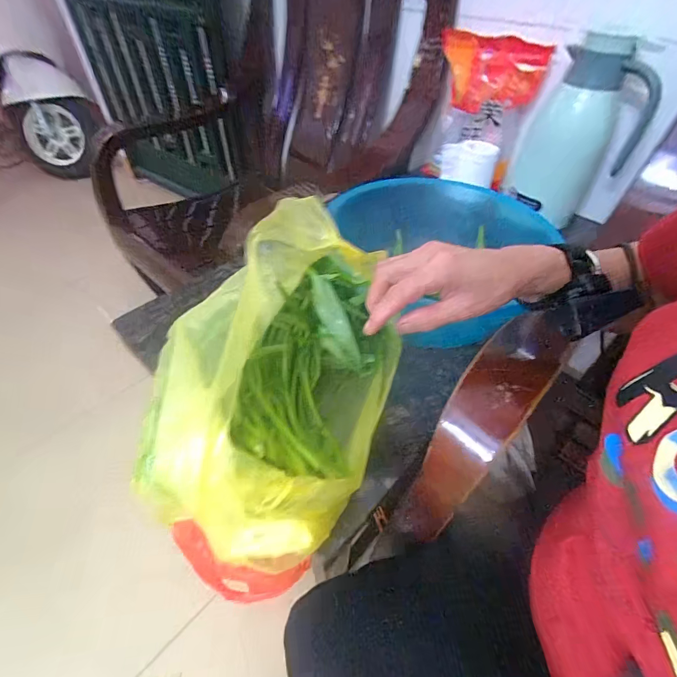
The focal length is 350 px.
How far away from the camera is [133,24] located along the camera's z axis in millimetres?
1298

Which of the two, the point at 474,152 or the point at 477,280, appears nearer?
the point at 477,280

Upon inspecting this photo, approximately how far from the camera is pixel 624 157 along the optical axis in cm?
59.9

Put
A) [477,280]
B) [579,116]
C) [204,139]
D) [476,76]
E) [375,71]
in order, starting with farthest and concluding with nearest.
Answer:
[204,139]
[375,71]
[476,76]
[579,116]
[477,280]

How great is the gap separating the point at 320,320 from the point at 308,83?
2.891 feet

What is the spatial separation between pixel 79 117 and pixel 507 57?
217.8 centimetres

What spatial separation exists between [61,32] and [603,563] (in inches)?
102.22

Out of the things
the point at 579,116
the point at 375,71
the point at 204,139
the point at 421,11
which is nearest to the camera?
the point at 579,116

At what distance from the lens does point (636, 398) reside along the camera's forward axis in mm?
212

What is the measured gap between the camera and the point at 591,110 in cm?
57.9

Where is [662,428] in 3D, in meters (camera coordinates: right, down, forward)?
(0.180, 0.050, 0.196)

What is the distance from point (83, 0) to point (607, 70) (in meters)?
1.89

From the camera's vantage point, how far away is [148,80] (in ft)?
4.82

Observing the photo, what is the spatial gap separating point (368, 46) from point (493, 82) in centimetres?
38.5

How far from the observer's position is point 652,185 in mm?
593

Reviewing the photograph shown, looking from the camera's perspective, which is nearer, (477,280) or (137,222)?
(477,280)

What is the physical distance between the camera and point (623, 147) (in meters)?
0.59

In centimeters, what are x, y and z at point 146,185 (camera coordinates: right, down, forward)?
(-103.1, -81.9, 189.2)

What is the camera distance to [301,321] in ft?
1.27

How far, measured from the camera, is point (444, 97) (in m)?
0.77

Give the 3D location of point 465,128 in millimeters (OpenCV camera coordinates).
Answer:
(273, -453, 759)

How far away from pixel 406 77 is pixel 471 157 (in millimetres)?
522

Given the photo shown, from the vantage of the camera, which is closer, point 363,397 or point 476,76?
point 363,397
